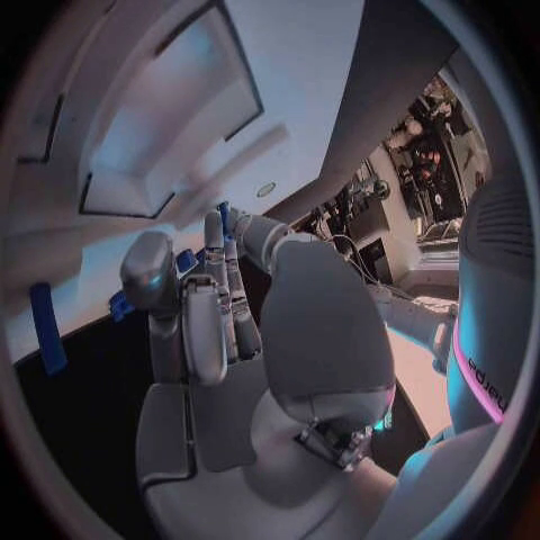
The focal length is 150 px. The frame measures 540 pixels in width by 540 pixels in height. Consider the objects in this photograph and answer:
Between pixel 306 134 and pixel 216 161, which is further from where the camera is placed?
pixel 306 134

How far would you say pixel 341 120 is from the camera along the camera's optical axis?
10.7 centimetres

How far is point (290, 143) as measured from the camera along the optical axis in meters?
0.106

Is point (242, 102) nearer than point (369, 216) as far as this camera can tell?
Yes

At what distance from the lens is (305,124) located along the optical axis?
9.1 cm

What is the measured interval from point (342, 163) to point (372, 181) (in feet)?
4.073

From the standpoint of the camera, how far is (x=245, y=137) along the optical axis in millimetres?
77

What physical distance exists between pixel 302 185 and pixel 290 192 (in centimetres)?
2.1

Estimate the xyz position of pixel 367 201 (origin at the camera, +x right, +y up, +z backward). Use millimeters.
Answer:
(1000, 535, -1236)

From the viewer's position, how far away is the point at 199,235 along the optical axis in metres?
0.165

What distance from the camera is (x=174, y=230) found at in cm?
12.1

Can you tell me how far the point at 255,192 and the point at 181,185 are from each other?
8.8cm

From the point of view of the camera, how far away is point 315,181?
25.3cm

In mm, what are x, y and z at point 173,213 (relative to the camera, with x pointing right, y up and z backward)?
(-69, 34, -98)

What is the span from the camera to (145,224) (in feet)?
0.287

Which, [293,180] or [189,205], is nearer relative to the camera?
[189,205]
